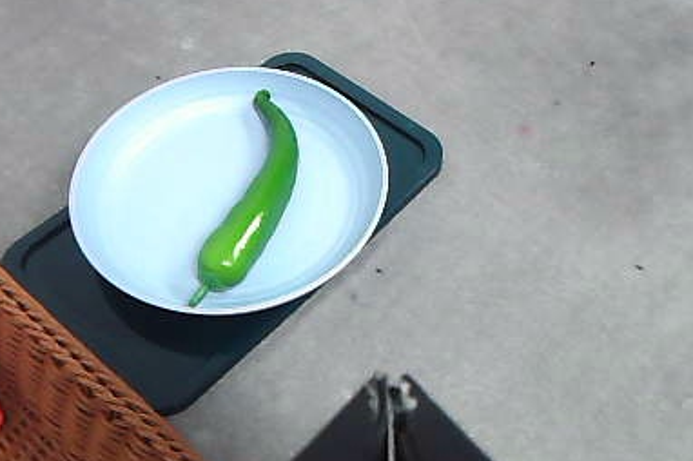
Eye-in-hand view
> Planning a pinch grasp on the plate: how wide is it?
20.1 centimetres
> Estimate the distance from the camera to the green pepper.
50.5 centimetres
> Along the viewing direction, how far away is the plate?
56.9 centimetres
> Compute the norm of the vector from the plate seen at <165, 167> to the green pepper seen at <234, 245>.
10.2 centimetres
